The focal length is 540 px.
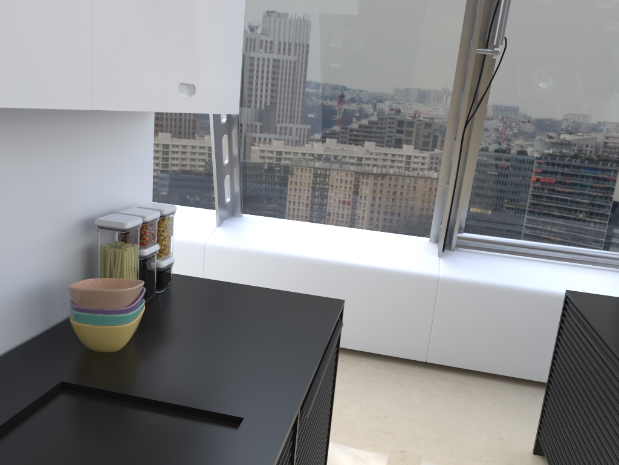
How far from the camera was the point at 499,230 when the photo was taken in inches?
143

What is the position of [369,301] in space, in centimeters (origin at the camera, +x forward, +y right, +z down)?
(343, 38, 44)

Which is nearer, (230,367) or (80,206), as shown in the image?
(230,367)

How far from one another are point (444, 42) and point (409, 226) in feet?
4.09

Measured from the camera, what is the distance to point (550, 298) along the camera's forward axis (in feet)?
10.5

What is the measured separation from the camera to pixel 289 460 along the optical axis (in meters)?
1.35

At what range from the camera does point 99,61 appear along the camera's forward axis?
113 centimetres

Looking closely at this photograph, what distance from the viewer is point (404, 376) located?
3.34 metres

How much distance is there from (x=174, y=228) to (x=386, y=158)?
1.54 meters

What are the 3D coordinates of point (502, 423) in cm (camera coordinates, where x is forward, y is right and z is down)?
(291, 104, 104)

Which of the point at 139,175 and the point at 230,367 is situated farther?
the point at 139,175

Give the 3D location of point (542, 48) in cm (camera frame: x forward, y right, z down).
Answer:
(307, 133, -105)

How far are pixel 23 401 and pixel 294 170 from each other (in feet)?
8.98

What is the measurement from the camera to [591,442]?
1954 mm

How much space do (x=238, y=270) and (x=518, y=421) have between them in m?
1.91

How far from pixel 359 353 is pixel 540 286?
1225 mm

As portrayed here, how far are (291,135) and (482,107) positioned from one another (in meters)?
1.25

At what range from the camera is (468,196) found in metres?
3.55

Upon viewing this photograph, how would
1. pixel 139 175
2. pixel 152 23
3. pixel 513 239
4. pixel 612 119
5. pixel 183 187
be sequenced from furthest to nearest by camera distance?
pixel 183 187 > pixel 513 239 > pixel 612 119 > pixel 139 175 > pixel 152 23

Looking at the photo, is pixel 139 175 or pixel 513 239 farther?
pixel 513 239

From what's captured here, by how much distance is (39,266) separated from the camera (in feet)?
5.07

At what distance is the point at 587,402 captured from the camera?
2.04 metres

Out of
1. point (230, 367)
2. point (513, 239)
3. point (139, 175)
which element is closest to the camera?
point (230, 367)
